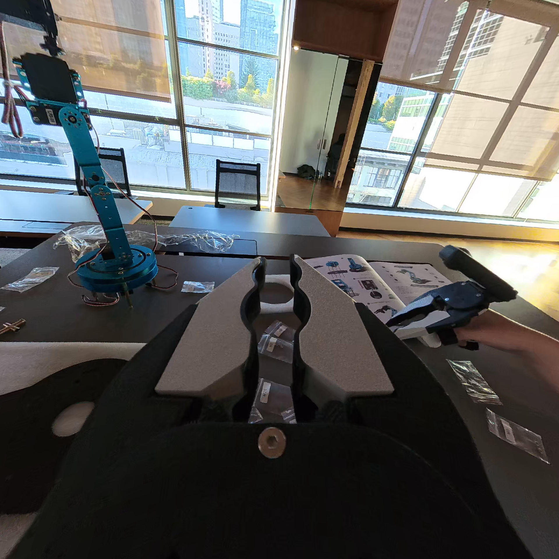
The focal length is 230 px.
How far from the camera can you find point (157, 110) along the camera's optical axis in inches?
113.68

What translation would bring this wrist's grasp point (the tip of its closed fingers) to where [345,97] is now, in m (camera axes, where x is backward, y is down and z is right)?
(-2.358, -1.938, 0.703)

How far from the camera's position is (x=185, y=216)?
6.068ft

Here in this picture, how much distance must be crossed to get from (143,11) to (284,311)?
11.437 feet

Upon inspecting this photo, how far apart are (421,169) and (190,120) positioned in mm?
3460

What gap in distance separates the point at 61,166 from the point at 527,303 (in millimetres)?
4581

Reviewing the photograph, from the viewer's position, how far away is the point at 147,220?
328.2 cm

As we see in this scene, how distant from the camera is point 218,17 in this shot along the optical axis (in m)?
2.507

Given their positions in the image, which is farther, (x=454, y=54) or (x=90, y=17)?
(x=454, y=54)

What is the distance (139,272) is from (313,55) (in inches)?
115.81

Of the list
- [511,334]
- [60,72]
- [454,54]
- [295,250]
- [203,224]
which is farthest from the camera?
[454,54]

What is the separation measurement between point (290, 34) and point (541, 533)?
3.240 m

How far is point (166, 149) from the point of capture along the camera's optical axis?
10.302 feet

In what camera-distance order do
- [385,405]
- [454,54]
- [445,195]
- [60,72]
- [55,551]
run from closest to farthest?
[55,551], [385,405], [60,72], [454,54], [445,195]

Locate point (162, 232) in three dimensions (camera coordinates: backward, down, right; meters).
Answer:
(-0.683, -0.137, -0.342)

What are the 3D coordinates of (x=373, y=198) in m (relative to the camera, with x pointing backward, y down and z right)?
(-3.894, -1.351, 1.554)

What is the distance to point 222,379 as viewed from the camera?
0.219 ft

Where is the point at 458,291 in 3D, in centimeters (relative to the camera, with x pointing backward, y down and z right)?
(-39.3, 1.9, 30.0)

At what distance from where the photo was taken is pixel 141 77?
2544 millimetres

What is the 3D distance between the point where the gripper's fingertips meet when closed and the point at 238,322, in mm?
74

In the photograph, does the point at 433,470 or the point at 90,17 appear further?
the point at 90,17

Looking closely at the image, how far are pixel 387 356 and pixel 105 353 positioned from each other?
40.0 centimetres

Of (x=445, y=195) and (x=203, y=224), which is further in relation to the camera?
(x=445, y=195)

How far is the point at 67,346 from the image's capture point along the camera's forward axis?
1.122 feet

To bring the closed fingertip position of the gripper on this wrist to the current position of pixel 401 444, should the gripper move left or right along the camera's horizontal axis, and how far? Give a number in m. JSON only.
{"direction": "right", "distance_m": 0.027}

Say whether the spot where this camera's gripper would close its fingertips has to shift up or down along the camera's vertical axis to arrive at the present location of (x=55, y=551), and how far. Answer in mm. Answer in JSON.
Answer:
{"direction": "down", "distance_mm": 58}

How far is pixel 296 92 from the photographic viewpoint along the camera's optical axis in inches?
95.81
